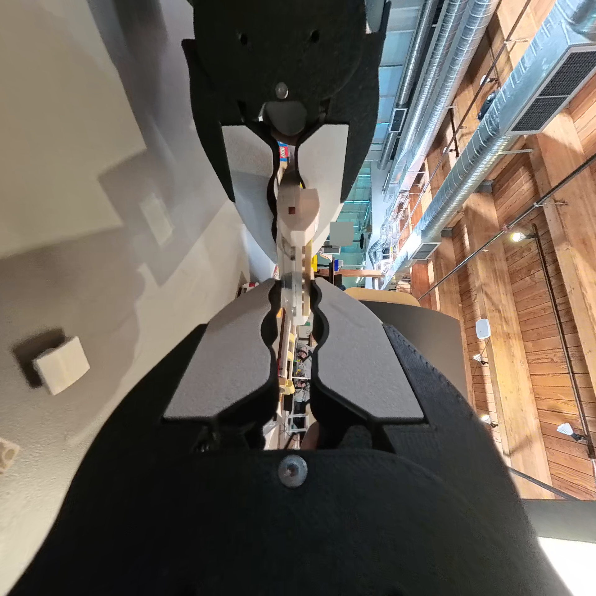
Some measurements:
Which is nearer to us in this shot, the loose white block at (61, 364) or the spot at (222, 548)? the spot at (222, 548)
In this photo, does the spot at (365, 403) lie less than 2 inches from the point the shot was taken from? no
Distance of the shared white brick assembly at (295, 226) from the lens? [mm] roughly 116 millimetres
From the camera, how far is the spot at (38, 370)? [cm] roughly 9.0 centimetres
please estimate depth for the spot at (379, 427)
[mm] roughly 62 millimetres
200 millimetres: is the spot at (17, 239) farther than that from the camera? no
